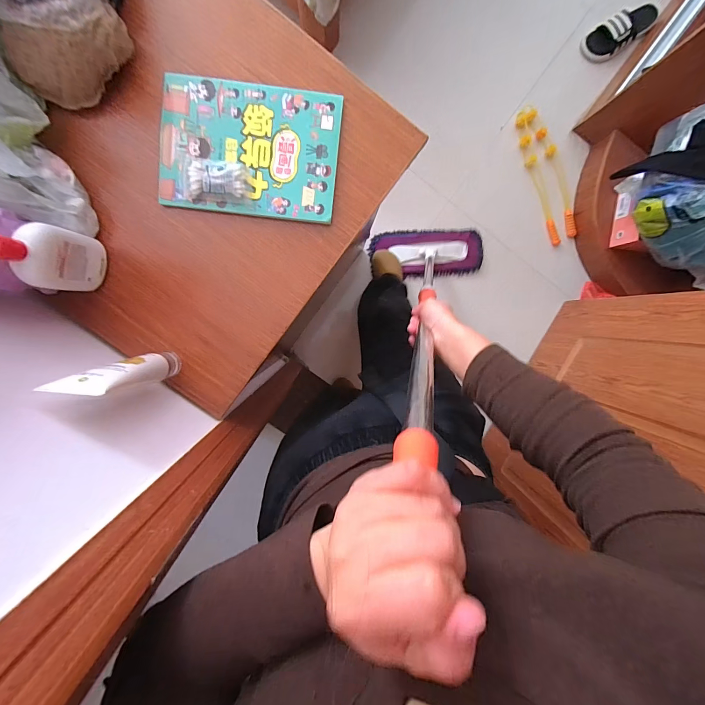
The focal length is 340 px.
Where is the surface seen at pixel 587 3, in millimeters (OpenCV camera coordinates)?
(852, -1265, 1217)

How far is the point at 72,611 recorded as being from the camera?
19.0 centimetres

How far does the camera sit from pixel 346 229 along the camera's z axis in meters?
0.48

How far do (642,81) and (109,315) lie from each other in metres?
1.53

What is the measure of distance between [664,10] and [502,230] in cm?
91.8

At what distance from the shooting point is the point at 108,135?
45.4 cm

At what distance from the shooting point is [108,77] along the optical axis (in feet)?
1.41

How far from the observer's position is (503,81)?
48.93 inches

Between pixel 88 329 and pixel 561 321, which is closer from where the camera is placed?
pixel 88 329

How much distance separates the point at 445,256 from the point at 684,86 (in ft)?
2.48

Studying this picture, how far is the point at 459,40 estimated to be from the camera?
126.2 centimetres

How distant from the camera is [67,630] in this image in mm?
182

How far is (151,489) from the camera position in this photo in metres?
0.30

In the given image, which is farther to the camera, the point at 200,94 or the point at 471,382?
the point at 200,94

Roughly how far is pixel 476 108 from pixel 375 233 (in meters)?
0.61

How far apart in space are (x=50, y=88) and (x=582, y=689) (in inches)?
28.60

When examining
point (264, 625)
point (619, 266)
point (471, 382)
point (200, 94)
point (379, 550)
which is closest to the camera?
point (379, 550)

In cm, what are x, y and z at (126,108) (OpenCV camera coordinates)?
(-30.8, -33.3, 45.0)

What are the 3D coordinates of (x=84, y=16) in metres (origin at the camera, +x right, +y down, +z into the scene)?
(-0.313, -0.392, 0.384)

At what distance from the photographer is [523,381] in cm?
34.6

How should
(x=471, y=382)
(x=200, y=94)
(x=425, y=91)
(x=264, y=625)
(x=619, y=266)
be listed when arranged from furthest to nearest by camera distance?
(x=425, y=91) → (x=619, y=266) → (x=200, y=94) → (x=471, y=382) → (x=264, y=625)

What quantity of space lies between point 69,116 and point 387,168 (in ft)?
1.43

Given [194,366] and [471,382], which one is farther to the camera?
[194,366]
